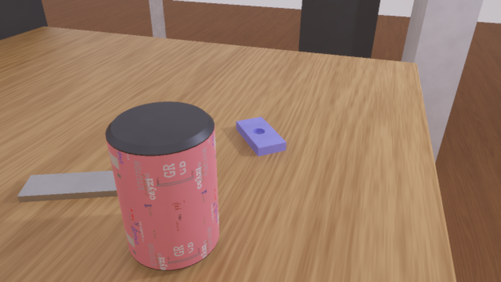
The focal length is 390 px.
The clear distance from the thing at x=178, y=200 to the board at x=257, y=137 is 4 inches.
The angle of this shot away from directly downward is 60 degrees.
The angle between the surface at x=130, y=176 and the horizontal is 90 degrees.
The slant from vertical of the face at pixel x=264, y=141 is 90 degrees.
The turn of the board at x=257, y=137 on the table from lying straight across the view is 67 degrees.
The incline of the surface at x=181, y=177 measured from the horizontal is 90 degrees.
